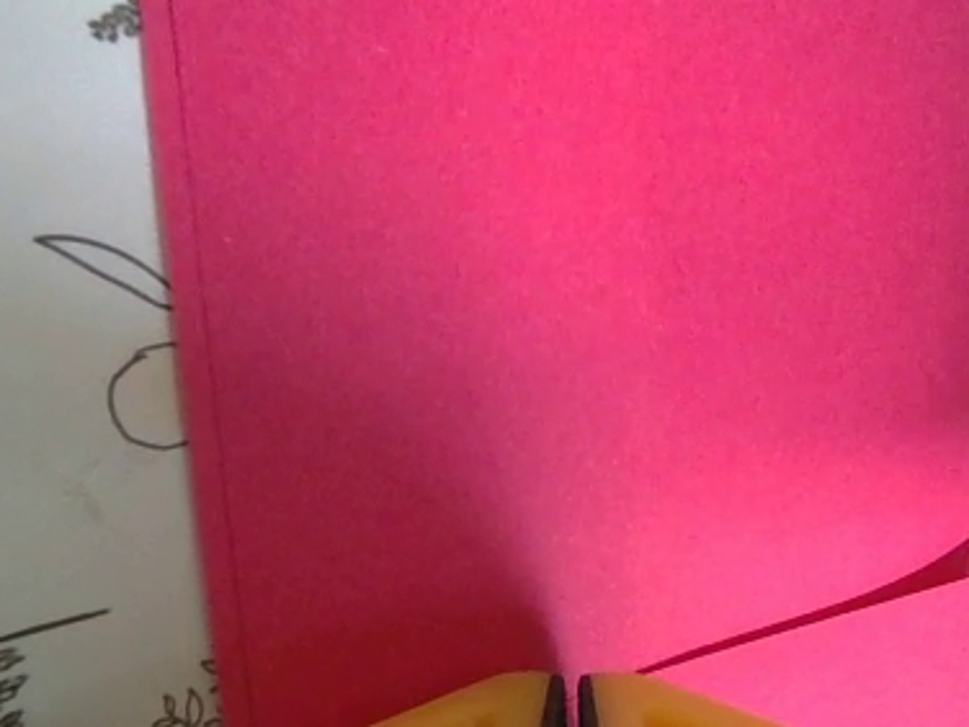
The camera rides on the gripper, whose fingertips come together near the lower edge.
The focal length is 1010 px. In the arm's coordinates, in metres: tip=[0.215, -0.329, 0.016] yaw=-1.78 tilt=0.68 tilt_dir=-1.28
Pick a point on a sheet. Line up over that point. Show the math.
Sheet: at (570, 166)
Spot straight below the gripper: (556, 704)
Offset right in the image ≈ 0.002 m
Offset up in the image ≈ 0.050 m
Image right, in the arm's axes = (cos(yaw), sin(yaw)) = (cos(-1.78), sin(-1.78)) = (-0.208, -0.978)
Image up, in the arm's axes = (-sin(yaw), cos(yaw)) = (0.978, -0.208)
Move = offset right · image right + offset up · image up = 0.002 · (-0.208, -0.978) + 0.050 · (0.978, -0.208) = (0.048, -0.012) m
Goal = tip + move = (0.215, -0.329) + (0.048, -0.012) = (0.263, -0.341) m
Length of the move = √(0.048² + (-0.012)²) = 0.049 m
Already lined up (within 0.02 m)? 0.049 ≥ 0.02, so no
